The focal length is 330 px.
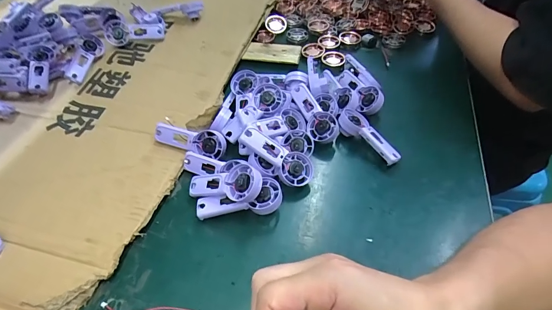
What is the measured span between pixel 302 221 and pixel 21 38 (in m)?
0.538

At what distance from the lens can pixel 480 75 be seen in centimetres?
51.8

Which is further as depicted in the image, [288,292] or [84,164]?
[84,164]

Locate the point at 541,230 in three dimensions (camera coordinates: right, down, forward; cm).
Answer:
(22.5, 6.4, 28.2)

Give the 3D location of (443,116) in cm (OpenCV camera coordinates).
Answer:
(24.3, -5.6, 48.3)

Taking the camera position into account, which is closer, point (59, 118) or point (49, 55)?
point (59, 118)

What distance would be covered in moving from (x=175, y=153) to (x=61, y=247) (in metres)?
0.155

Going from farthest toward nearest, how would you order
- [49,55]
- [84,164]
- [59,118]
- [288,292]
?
[49,55] > [59,118] > [84,164] > [288,292]

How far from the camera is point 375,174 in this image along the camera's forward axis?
16.08 inches

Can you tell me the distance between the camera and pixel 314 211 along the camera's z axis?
0.378 m

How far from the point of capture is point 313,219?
371 millimetres

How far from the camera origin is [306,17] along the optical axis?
2.049 ft

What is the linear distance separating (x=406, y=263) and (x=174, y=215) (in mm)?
253

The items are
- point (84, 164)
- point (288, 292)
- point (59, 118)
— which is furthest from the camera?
point (59, 118)

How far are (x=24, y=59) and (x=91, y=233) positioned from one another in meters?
0.338

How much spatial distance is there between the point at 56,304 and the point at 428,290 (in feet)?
1.036

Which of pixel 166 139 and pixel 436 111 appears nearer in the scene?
pixel 166 139

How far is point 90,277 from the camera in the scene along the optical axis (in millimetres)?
318

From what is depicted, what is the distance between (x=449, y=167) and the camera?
16.41 inches

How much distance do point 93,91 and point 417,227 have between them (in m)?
0.480

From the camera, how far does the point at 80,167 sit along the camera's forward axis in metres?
0.410

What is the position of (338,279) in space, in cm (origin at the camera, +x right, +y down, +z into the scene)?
(3.6, 7.1, 19.0)

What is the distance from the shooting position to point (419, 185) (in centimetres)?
40.0
